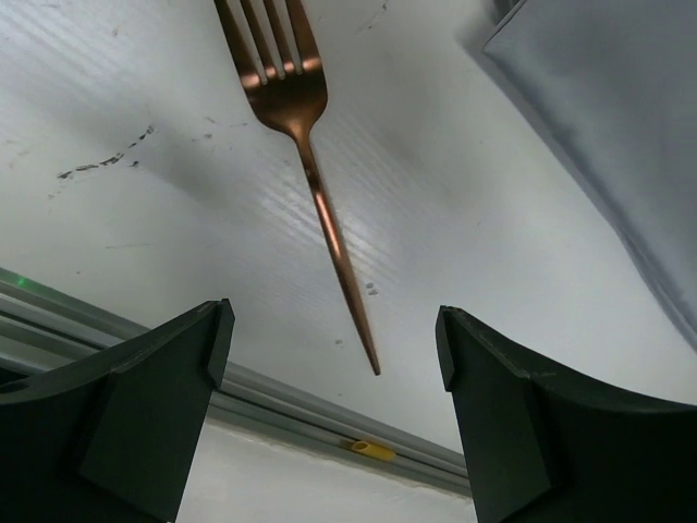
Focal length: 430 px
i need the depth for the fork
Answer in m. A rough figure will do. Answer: 0.14 metres
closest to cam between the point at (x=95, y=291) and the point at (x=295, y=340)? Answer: the point at (x=95, y=291)
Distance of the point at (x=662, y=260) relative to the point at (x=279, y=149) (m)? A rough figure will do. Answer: 0.20 metres
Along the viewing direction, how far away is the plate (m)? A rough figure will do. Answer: There isn't a plate in this view.
